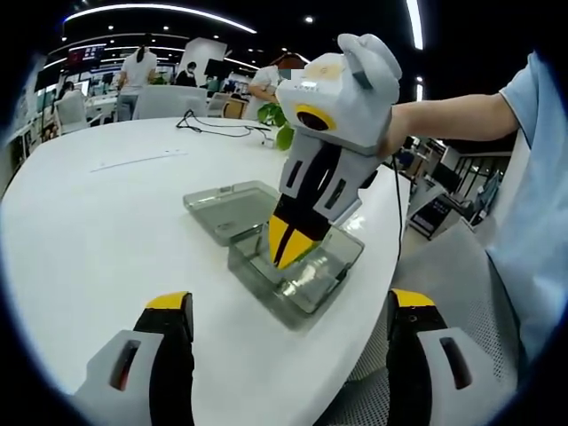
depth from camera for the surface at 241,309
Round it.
Depth: 7 inches.
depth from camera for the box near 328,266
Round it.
Depth: 11 inches.
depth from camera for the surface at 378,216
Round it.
Depth: 20 inches.
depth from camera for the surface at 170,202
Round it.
Depth: 11 inches.
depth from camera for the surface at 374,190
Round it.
Depth: 28 inches.
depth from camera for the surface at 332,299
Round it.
Depth: 9 inches.
